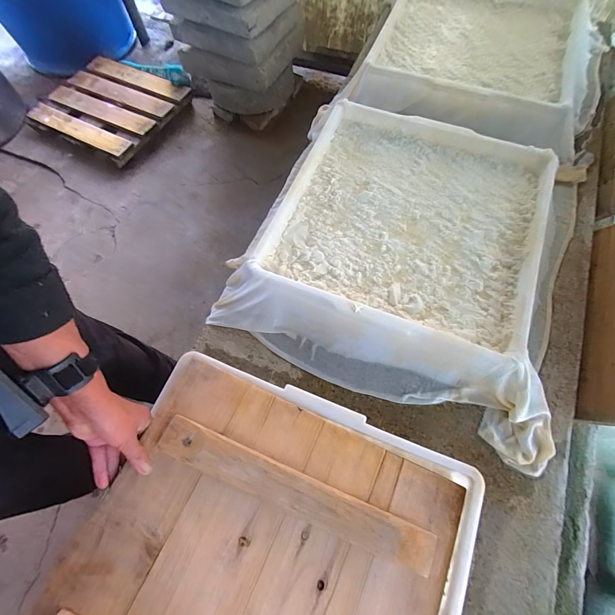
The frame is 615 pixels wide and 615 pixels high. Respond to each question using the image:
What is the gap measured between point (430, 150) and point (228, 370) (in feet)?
2.237

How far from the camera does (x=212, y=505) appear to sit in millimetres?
413

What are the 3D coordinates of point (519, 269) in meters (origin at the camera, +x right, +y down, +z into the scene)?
(0.419, -0.075, 0.649)

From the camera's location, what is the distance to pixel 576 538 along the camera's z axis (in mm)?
612

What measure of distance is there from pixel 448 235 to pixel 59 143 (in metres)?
2.074

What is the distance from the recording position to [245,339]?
635 millimetres

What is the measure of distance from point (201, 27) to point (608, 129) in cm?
152.0

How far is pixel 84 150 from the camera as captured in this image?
5.480 ft

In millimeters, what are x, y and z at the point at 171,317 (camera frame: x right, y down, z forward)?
(-468, 33, 1131)

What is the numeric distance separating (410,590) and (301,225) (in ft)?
1.949

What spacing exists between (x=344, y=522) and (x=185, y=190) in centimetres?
134.6

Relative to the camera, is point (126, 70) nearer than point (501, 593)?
No

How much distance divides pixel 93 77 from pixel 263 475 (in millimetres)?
2312

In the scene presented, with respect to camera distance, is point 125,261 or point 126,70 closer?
point 125,261

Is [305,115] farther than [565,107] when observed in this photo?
Yes

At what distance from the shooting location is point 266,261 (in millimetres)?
619

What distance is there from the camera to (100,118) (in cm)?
161.2

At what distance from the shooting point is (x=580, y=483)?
2.144 feet

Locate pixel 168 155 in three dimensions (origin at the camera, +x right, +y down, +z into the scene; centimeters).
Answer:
(-62.6, -68.6, 147.6)

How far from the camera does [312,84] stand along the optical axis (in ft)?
5.694

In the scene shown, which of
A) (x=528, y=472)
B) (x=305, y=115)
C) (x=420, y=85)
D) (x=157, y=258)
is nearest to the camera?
(x=528, y=472)

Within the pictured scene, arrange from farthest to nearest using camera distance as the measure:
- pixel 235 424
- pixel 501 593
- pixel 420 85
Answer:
1. pixel 420 85
2. pixel 501 593
3. pixel 235 424

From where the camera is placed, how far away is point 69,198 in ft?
4.848
